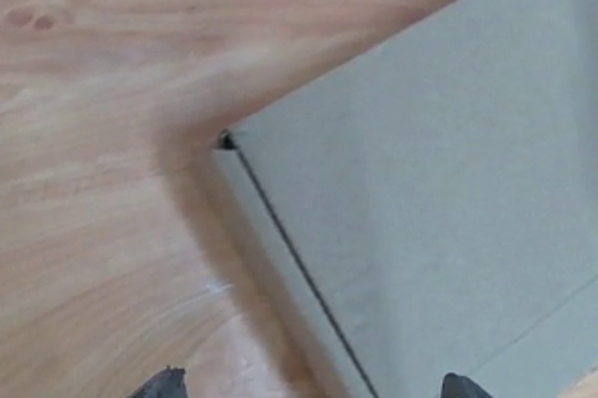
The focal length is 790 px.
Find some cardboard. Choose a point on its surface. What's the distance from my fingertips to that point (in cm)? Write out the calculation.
Where the fingertips would meet: pixel (312, 388), depth ≈ 14.9 cm
Cardboard: pixel (463, 192), depth ≈ 19.9 cm
Ahead = object depth - fingertip depth = 19.9 - 14.9 = 5.0 cm
Right of the fingertips ≈ 3.8 cm
Down from the fingertips ≈ -4.3 cm
Distance = √(ahead² + right² + down²) = √(5.0² + 3.8² + (-4.3)²) = 7.6 cm
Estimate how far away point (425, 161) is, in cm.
19.4
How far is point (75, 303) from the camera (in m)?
0.188
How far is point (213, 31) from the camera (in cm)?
19.8
